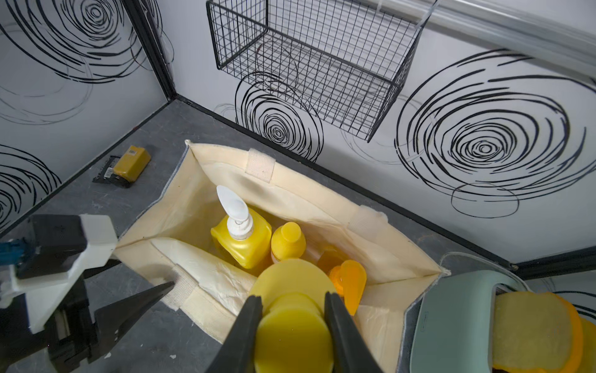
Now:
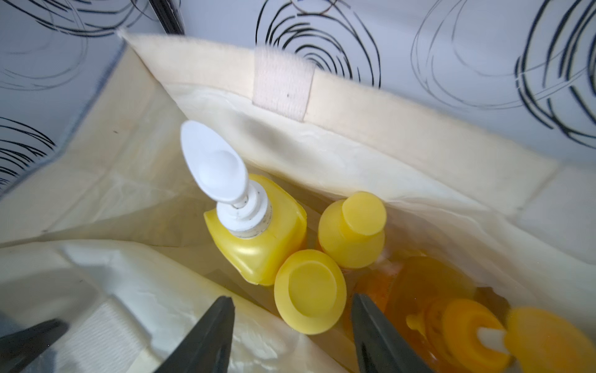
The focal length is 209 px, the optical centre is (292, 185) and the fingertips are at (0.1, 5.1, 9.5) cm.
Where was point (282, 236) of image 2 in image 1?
[259, 239]
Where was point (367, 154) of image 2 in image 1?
[297, 199]
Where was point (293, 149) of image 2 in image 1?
[265, 194]
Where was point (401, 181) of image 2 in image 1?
[312, 211]
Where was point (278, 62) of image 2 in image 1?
[259, 158]
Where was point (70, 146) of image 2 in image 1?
[164, 195]
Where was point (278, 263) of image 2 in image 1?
[256, 253]
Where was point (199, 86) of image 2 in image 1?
[217, 161]
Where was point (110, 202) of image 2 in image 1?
[169, 221]
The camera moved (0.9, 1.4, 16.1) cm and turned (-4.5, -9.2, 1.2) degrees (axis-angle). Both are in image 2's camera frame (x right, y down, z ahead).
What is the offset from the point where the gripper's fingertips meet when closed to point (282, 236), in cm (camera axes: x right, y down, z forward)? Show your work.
Match in image 1: (259, 239)
Lens distortion: small, but non-square pixels can throw off triangulation
Depth by eye ~ 15.3 cm
Right of the camera ~ -0.7 cm
Down from the camera ~ 3.5 cm
From the fingertips = (right, down, depth) - fingertips = (-0.7, 3.5, 15.3) - (0.1, 5.1, 9.5) = (-0.8, -1.6, 5.8) cm
Between the fingers? no
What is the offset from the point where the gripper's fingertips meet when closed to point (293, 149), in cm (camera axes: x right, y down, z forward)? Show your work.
Match in image 1: (265, 194)
Lens distortion: small, but non-square pixels can throw off triangulation
Depth by eye ~ 16.8 cm
Right of the camera ~ 0.1 cm
Down from the camera ~ -2.7 cm
From the fingertips = (right, down, depth) - fingertips = (0.1, -2.7, 16.8) - (0.1, 5.1, 9.5) = (0.0, -7.8, 7.3) cm
Between the fingers? no
